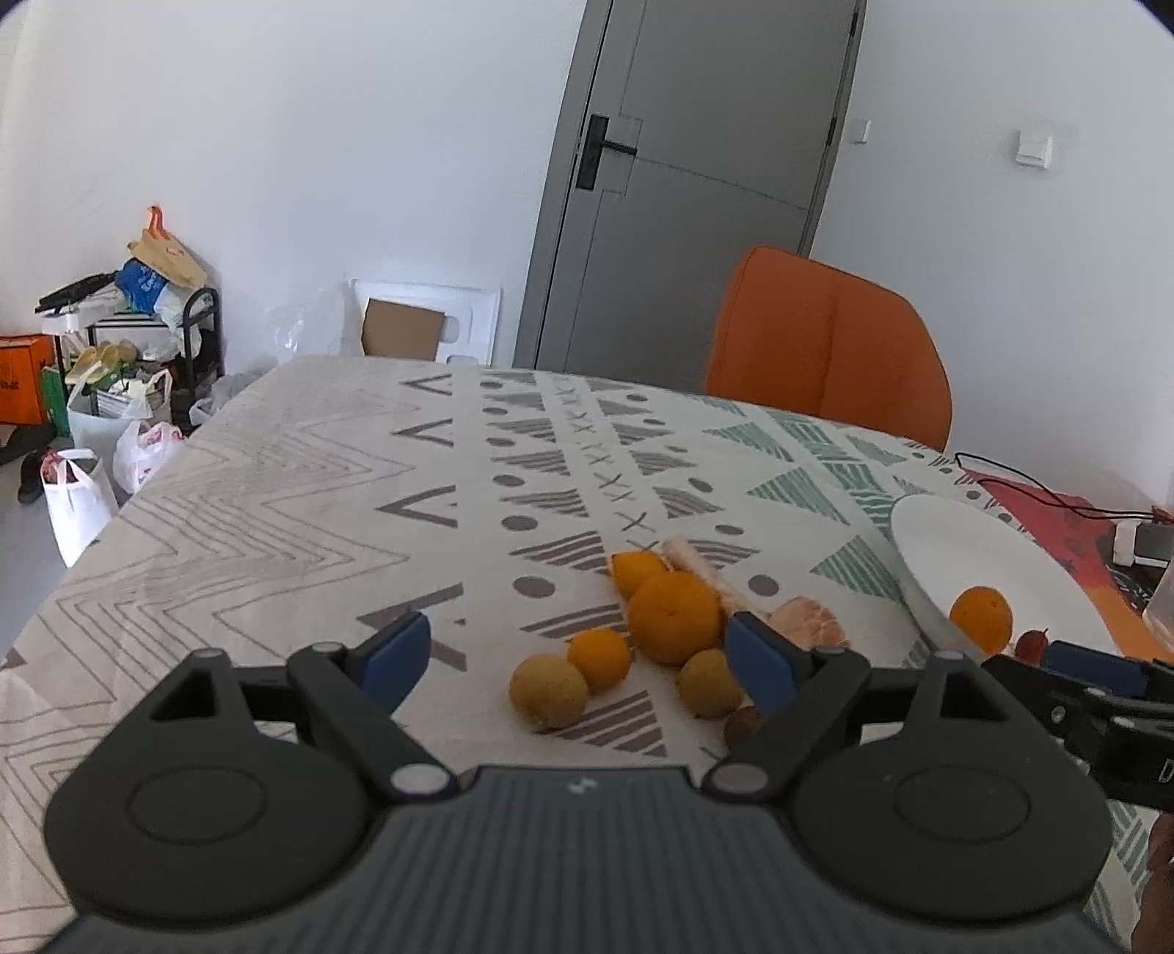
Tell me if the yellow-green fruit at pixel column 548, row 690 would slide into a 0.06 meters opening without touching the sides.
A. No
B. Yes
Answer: B
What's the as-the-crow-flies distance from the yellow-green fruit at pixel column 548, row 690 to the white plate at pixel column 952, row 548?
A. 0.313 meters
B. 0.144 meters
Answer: A
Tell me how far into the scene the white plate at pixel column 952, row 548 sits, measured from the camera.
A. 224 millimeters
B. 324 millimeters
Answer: B
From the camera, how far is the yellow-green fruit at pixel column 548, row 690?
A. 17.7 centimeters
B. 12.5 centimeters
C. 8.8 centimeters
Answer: A
